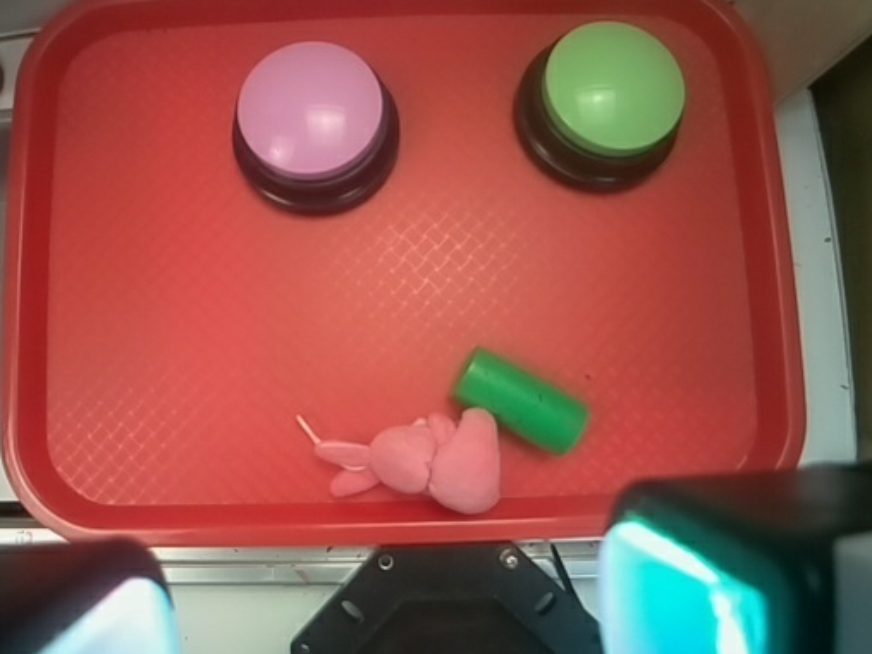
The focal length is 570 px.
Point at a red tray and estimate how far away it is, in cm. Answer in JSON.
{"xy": [109, 293], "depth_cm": 29.6}
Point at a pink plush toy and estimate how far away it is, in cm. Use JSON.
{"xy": [430, 458], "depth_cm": 26.6}
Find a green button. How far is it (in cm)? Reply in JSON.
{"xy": [609, 100], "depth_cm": 26.4}
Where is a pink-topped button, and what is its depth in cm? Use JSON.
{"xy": [313, 126], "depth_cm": 26.8}
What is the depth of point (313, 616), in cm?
28.4
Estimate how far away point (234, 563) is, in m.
0.293
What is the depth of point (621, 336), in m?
0.292
